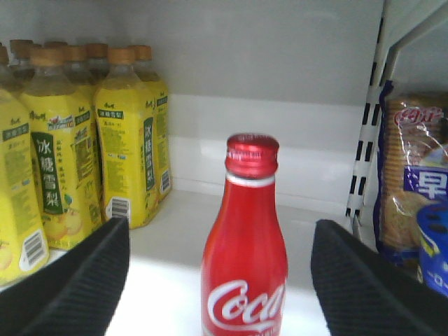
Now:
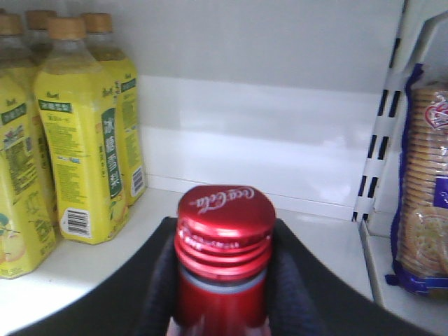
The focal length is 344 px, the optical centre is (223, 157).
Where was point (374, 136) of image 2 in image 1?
[361, 141]
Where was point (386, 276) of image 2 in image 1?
hidden
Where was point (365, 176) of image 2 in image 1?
[355, 176]
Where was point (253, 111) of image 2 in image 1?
[261, 122]
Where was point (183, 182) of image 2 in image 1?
[201, 183]
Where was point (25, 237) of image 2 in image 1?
[82, 216]
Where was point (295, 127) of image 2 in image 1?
[295, 135]
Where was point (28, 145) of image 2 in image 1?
[88, 144]
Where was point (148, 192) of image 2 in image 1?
[172, 192]
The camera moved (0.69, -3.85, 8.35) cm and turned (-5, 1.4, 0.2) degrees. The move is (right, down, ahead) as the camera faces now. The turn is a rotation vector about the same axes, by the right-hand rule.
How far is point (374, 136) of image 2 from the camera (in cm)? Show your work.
Match in image 1: (361, 141)
Lens distortion: small
With the camera's turn undone = (361, 141) rotated by (5, -1.4, -0.2) degrees = (352, 111)
Disparity in y = 111 - 136 = -25 px
Pixels from centre = 111 - 157 = -46 px
Depth = (focal length * move down - pixels from centre * move ahead) / disparity = (344 * (-3.85) - (-46) * 8.35) / (-25) = (-1324.4 - (-384.1)) / (-25) = -940.3 / (-25) = 37.6 cm
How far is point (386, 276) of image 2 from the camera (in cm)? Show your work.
Match in image 1: hidden, so can't triangulate
Depth by eye ~ 33.0 cm
